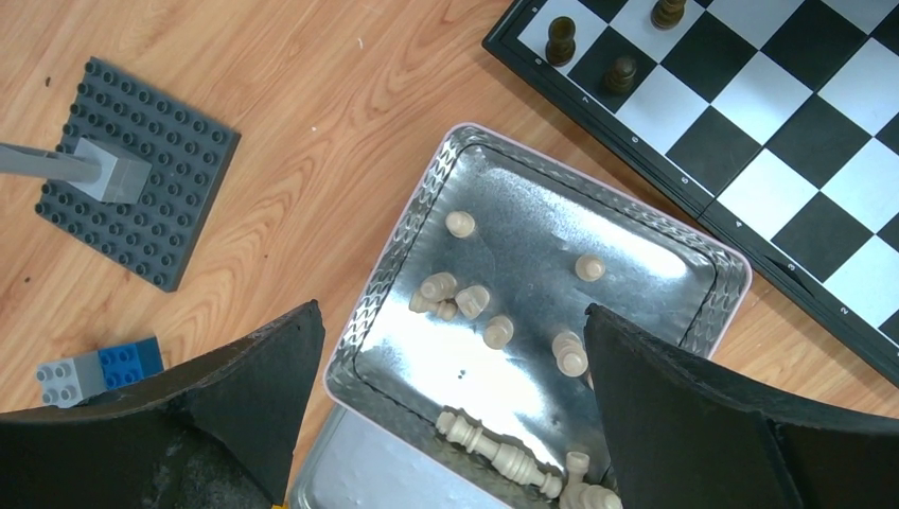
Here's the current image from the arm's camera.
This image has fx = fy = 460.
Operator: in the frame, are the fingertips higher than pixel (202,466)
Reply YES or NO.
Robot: YES
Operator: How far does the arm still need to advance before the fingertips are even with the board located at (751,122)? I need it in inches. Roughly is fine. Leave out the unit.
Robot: 5
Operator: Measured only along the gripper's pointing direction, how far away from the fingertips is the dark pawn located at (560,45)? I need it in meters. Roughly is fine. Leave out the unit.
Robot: 0.16
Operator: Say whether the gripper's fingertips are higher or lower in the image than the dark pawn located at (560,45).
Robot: lower
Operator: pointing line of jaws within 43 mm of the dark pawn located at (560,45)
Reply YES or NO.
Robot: NO
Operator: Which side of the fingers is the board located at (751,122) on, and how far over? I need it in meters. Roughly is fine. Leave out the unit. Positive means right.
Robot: 0.16
